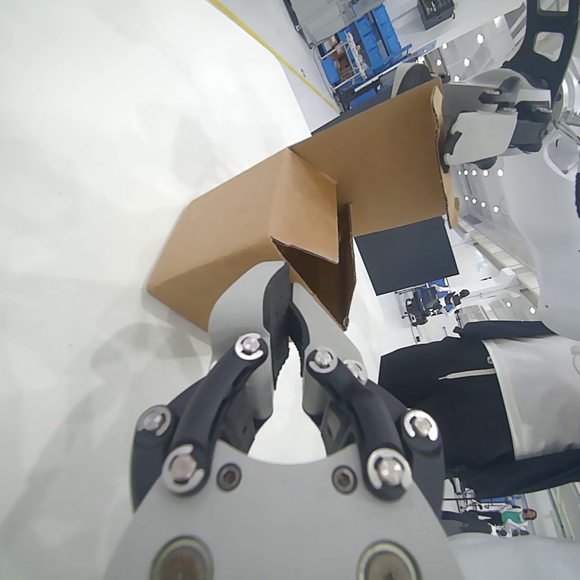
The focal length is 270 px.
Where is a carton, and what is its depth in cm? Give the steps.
Position in the image: (371, 172)
Opposite edges: (277, 153), (351, 299)
Size in the image = sqrt((351 - 277)**2 + (299 - 153)**2) = 164 px
Real size ~ 9.9 cm
Depth = focal length * real size / size in the image = 270 * 9.9 / 164 = 16.3 cm
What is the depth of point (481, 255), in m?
6.366
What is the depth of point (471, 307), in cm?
612.8
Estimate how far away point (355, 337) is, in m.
0.422
